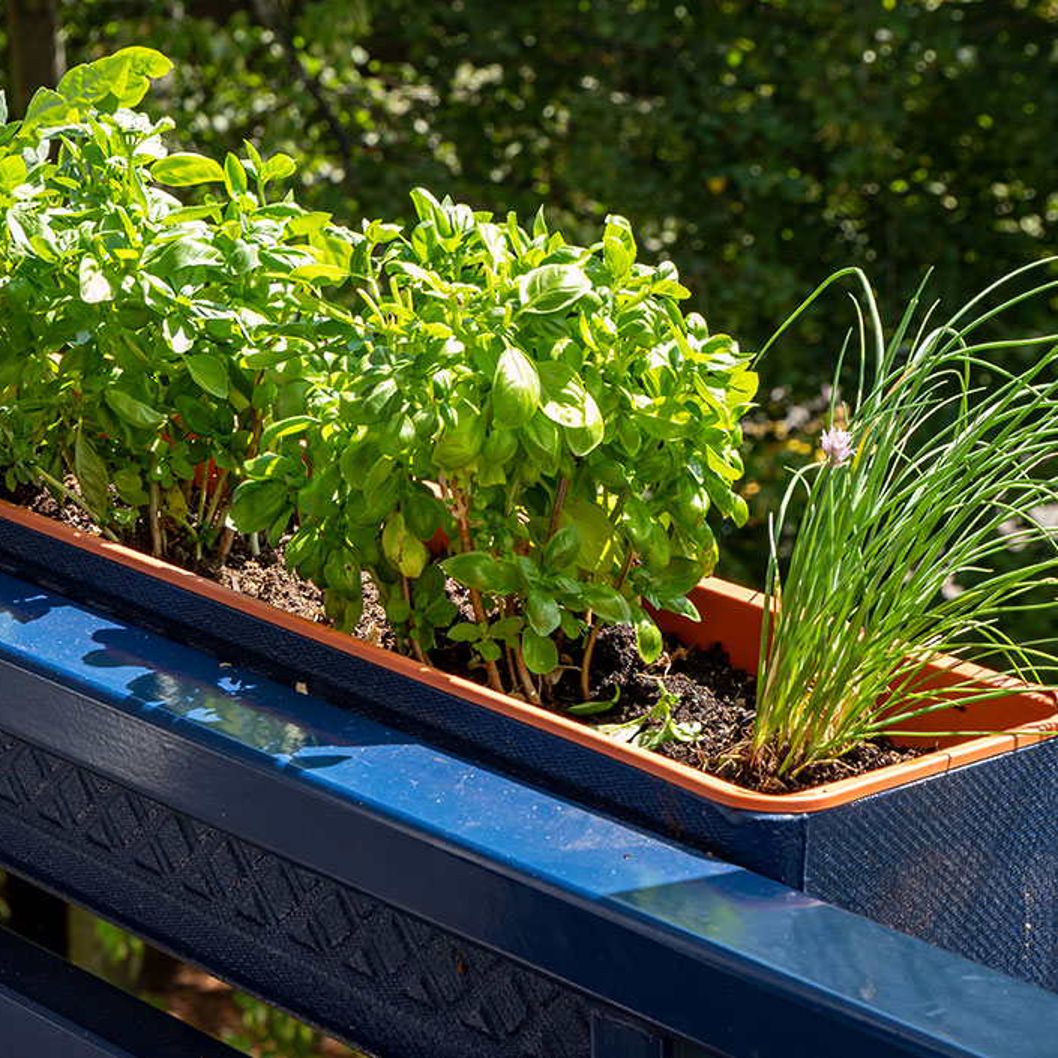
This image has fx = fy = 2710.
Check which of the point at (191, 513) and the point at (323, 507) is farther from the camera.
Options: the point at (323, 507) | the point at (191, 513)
the point at (191, 513)
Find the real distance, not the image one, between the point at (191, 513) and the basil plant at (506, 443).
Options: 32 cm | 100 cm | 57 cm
32 cm
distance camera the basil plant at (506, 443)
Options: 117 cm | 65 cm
117 cm
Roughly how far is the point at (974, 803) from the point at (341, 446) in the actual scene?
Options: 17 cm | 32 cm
32 cm
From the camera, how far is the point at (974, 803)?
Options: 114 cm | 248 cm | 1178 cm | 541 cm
114 cm
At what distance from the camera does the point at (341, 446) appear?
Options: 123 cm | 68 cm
123 cm
